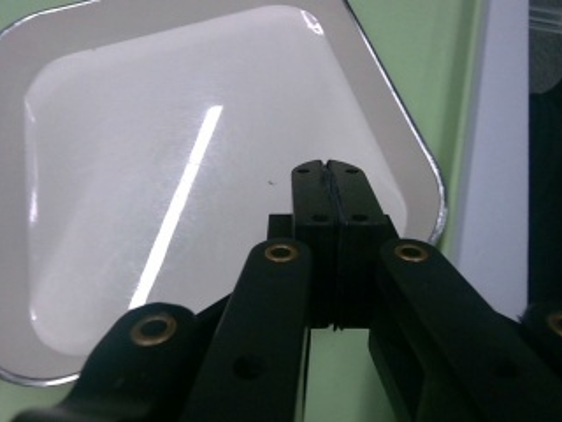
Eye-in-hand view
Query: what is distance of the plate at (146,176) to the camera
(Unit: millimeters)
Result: 153
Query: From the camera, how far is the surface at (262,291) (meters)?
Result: 0.068
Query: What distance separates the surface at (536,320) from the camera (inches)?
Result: 2.3
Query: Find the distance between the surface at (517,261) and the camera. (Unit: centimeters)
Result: 13.0
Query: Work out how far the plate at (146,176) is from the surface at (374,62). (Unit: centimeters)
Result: 10.9
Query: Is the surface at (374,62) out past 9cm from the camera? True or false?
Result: True
